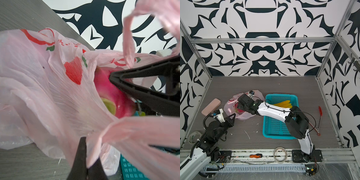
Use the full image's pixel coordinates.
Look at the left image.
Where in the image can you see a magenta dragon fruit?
[106, 92]

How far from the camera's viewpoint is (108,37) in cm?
59.1

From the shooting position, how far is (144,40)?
25.14 inches

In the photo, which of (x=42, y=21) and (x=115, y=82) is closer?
(x=115, y=82)

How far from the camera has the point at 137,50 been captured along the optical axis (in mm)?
690

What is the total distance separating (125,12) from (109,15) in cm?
8.2

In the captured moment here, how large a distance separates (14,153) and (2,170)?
0.063 ft

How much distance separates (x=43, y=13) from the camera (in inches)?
14.08

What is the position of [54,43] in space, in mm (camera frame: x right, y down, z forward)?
(-59, -73, 164)

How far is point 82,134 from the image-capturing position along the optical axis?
0.115 metres

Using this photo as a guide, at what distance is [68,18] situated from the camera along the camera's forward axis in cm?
48.2

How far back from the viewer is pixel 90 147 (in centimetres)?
7.8

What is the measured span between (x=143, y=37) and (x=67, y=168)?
718 millimetres

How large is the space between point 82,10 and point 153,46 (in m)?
0.511

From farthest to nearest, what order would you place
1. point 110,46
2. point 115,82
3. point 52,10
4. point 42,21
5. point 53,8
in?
point 110,46, point 53,8, point 52,10, point 42,21, point 115,82

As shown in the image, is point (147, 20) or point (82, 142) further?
point (147, 20)

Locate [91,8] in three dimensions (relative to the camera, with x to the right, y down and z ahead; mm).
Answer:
(8, -366, 467)

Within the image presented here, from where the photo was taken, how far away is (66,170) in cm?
18.9
